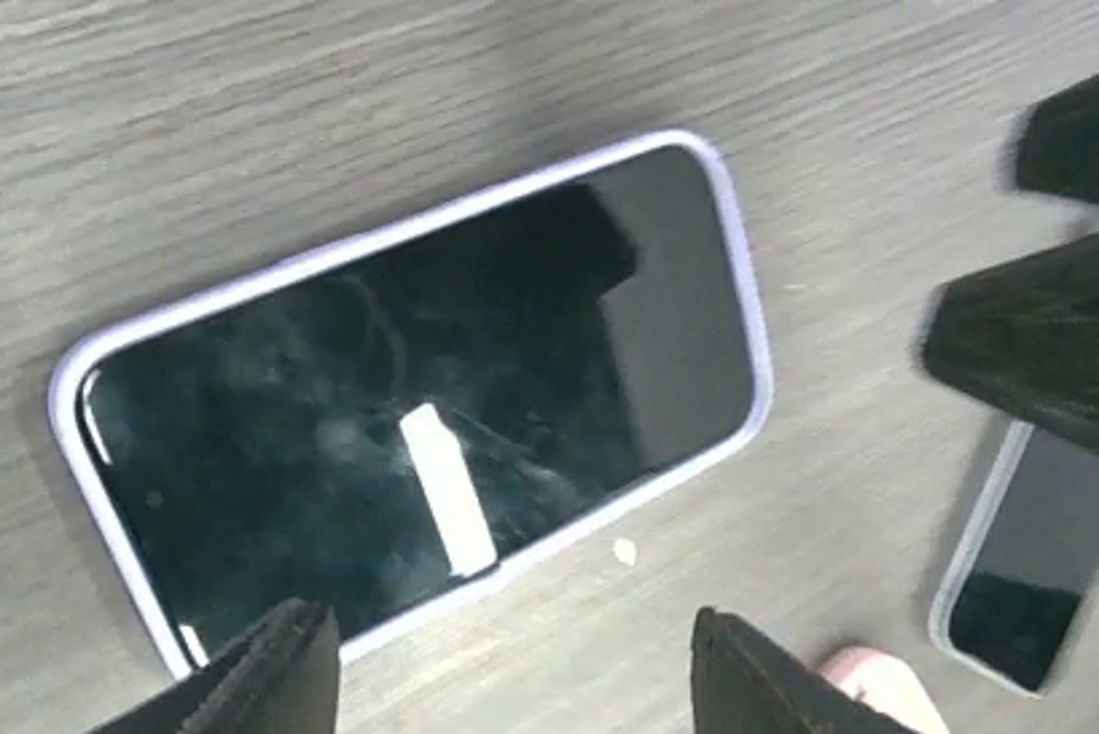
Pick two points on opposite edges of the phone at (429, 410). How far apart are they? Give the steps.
Actual size ~ 7.7 cm
Edges: (365, 235), (494, 585)
Size in pixels = sqrt((494 - 365)**2 + (585 - 235)**2) = 373 px
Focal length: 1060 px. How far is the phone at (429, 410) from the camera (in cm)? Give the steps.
Distance from the camera = focal length * actual size / size in pixels = 1060 * 7.7 / 373 = 21.9 cm
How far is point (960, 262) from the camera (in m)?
0.302
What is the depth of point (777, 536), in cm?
28.2
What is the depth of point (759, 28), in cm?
25.1
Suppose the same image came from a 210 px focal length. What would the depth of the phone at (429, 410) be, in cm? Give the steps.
Distance from the camera = focal length * actual size / size in pixels = 210 * 7.7 / 373 = 4.3 cm
